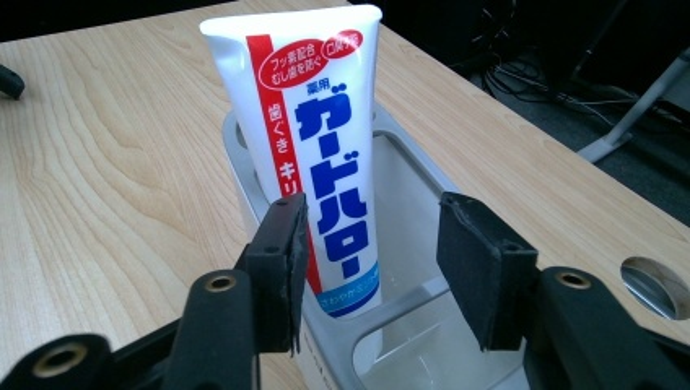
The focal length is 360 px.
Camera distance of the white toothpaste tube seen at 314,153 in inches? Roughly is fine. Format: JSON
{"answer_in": 5}

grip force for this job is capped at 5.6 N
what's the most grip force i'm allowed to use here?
you can use up to 5.6 N of grip force.

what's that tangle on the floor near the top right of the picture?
some cables

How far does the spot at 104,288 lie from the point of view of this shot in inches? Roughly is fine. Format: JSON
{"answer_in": 9}

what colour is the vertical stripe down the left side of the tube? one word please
red

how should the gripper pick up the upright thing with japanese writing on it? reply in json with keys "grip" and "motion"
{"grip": "gentle, so it doesn't get squeezed out", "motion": "lift straight up until it clears the holder"}

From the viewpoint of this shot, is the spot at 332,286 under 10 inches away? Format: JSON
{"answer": true}

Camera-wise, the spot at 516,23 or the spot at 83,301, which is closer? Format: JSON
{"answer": "spot at 83,301"}

